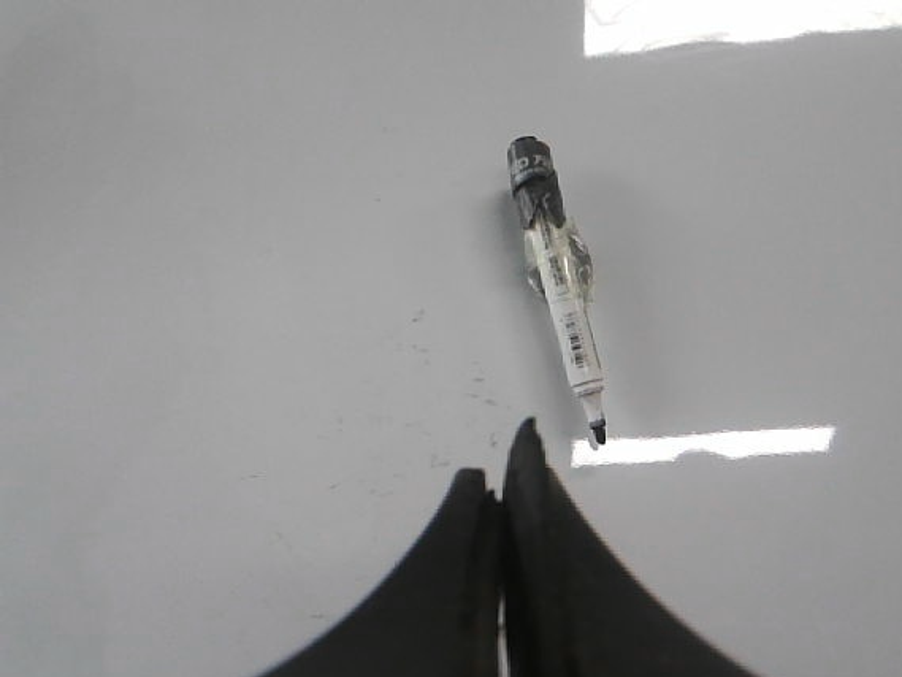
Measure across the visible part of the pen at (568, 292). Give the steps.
Physical size ≈ 11.2 cm
Opposite edges: (512, 144), (603, 384)
Size in the image = √((603 - 512)² + (384 - 144)²) = 257 px
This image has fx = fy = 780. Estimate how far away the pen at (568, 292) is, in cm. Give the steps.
Distance = focal length · physical size / size in the image = 780 · 11.2 / 257 = 34.0 cm
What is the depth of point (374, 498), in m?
0.34
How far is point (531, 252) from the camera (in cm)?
34.2
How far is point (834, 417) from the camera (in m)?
0.34
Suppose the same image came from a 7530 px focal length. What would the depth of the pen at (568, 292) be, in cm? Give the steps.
Distance = focal length · physical size / size in the image = 7530 · 11.2 / 257 = 328.2 cm
